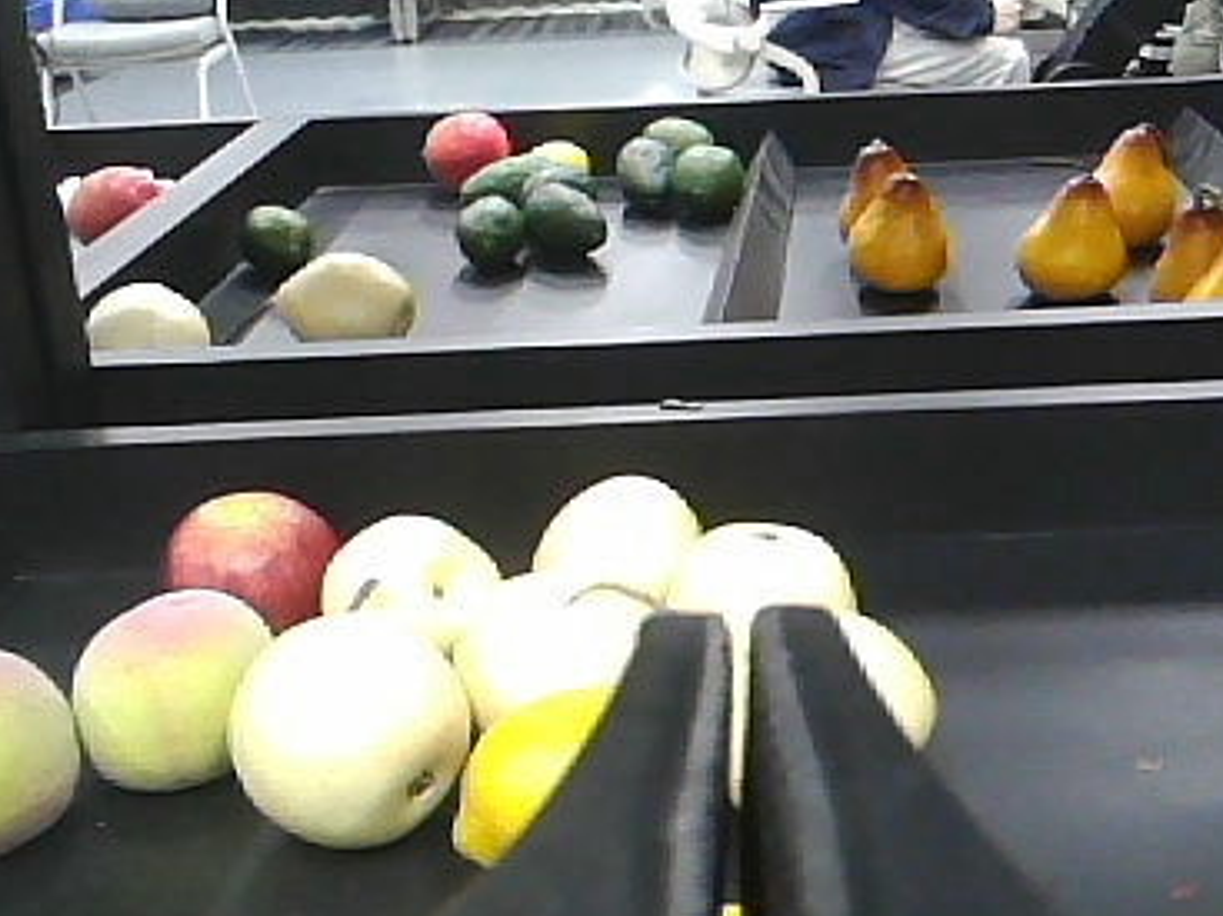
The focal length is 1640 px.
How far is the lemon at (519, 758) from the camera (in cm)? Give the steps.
Physical span ≈ 6.5 cm
Edge pixels: (457, 847), (569, 690)
Span in the image = √((569 − 457)² + (847 − 690)²) = 193 px
Depth = focal length × physical span / span in the image = 1640 × 6.5 / 193 = 55.2 cm
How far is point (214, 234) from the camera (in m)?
1.308
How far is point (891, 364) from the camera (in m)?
0.923
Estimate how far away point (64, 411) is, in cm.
90.6
